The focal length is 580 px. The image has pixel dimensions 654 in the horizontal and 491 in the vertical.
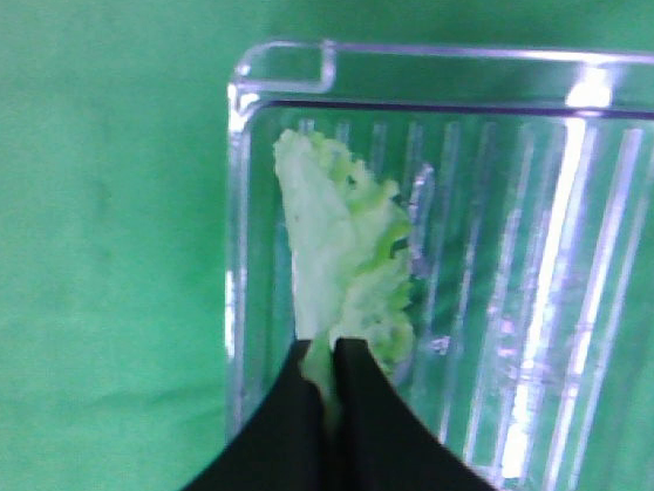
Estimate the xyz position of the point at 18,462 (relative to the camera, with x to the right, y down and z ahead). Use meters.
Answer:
(-0.109, 0.077, 0.209)

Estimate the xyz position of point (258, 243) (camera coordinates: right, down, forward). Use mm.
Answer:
(-22, -1, 184)

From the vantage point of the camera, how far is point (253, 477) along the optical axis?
7.2 cm

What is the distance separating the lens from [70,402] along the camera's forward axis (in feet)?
0.660

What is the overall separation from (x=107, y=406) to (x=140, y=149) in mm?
92

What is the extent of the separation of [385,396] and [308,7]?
0.113 meters

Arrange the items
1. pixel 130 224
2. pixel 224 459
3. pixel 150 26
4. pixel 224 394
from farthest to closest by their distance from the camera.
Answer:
pixel 224 394 > pixel 130 224 > pixel 150 26 > pixel 224 459

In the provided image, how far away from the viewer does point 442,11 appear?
0.162m

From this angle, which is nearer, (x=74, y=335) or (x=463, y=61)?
(x=463, y=61)

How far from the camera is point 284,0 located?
159mm

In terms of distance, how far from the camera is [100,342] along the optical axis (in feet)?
0.636

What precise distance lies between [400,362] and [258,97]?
0.100 m

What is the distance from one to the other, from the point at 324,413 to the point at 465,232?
0.337 feet

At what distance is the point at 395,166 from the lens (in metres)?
0.177

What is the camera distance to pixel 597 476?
0.225 meters

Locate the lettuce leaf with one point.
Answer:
(345, 257)

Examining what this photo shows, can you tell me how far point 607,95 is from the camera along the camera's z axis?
17.3cm

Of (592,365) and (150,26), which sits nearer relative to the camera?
(150,26)
